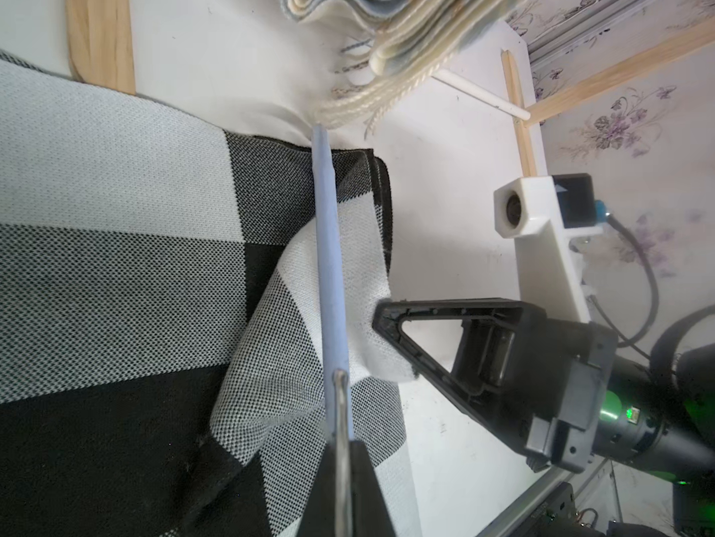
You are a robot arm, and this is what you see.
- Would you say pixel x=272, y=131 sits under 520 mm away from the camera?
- Yes.
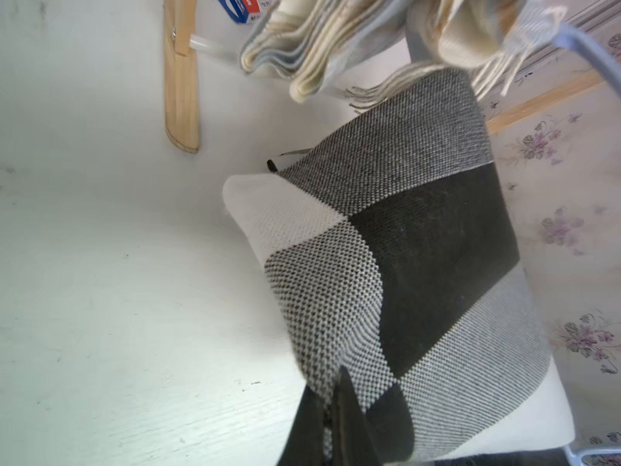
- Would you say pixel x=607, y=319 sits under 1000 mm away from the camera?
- Yes.
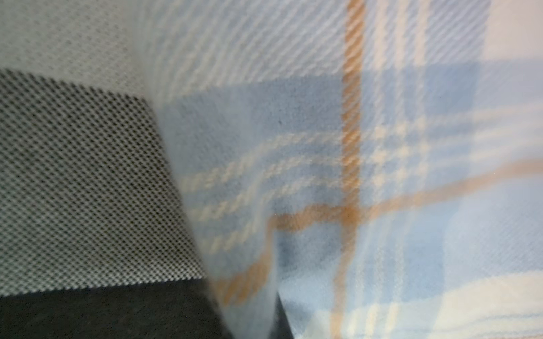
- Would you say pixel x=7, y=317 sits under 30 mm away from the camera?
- No.
